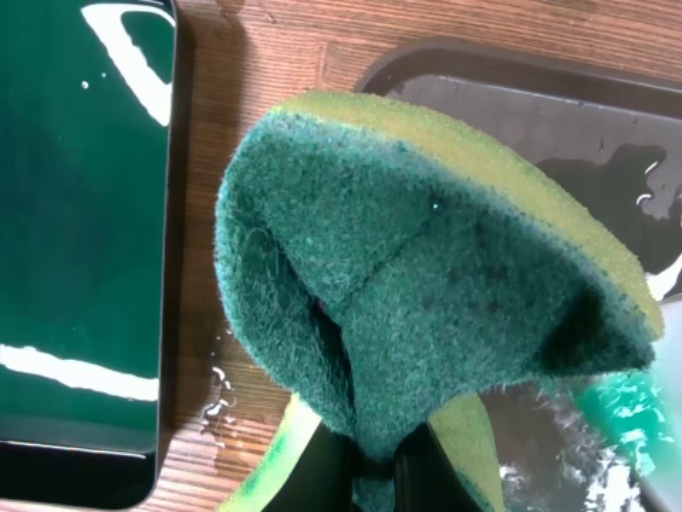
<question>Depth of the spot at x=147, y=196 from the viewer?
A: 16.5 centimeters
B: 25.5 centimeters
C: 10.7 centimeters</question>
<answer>B</answer>
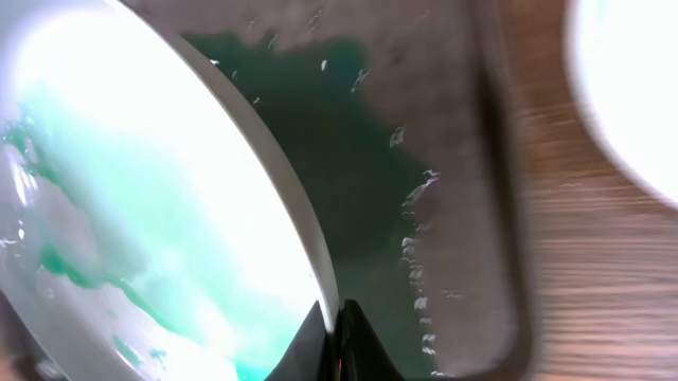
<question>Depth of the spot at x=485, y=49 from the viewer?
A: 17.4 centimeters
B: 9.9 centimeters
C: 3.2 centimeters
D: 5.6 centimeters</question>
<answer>A</answer>
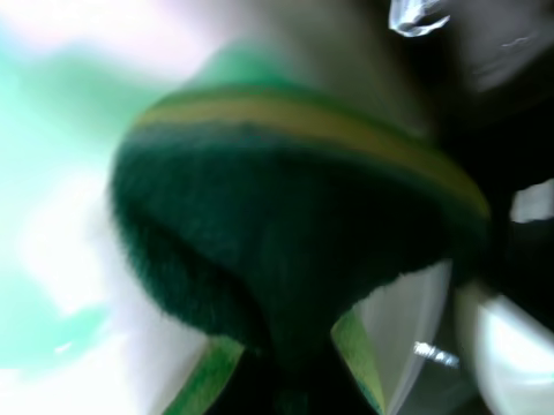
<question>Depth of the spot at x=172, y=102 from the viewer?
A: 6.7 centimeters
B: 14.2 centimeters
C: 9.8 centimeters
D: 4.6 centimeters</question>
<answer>C</answer>
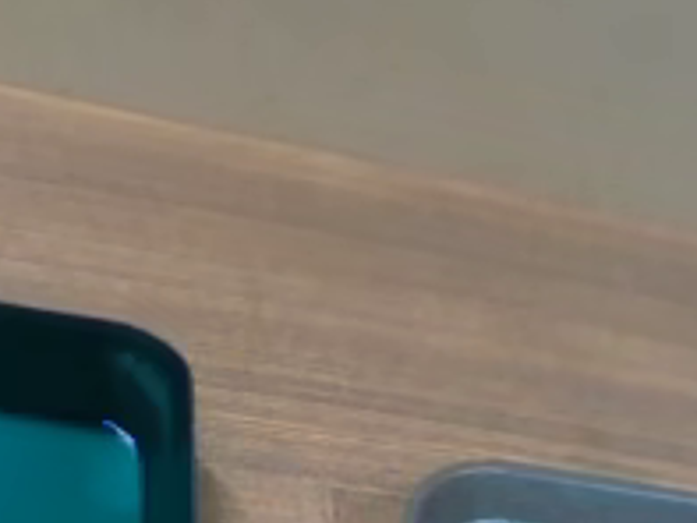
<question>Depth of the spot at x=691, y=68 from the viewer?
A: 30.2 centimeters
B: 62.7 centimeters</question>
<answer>B</answer>
